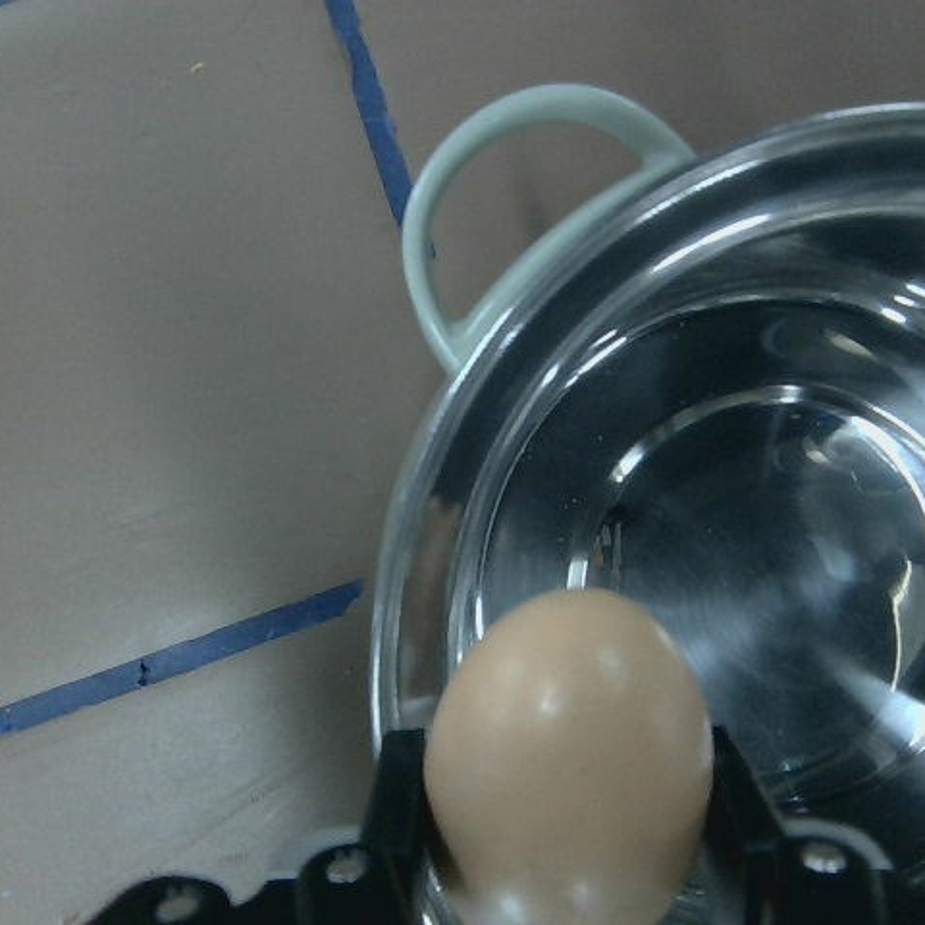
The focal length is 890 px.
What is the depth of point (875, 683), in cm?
28.1
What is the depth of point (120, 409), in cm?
31.1
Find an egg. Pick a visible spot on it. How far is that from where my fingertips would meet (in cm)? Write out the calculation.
Where the fingertips would meet: pixel (554, 786), depth ≈ 16.0 cm
Egg: pixel (567, 760), depth ≈ 12.4 cm
Ahead = object depth - fingertip depth = 12.4 - 16.0 = -3.6 cm
Right of the fingertips ≈ -0.1 cm
Down from the fingertips ≈ -1.7 cm
Total distance = √(ahead² + right² + down²) = √((-3.6)² + (-0.1)² + (-1.7)²) = 4.0 cm
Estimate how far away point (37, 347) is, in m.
0.309
